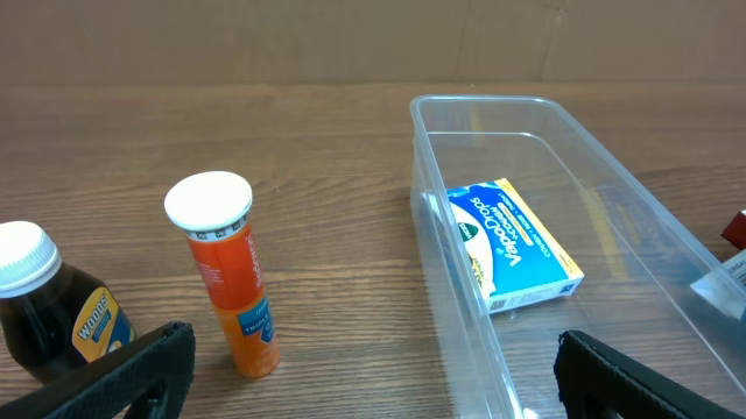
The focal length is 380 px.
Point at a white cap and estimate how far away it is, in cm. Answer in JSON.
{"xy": [29, 255], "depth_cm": 15.9}
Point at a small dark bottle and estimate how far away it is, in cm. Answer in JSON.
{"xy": [65, 324], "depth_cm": 17.9}
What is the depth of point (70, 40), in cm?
49.6
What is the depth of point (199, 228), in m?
0.146
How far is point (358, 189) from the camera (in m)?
0.387
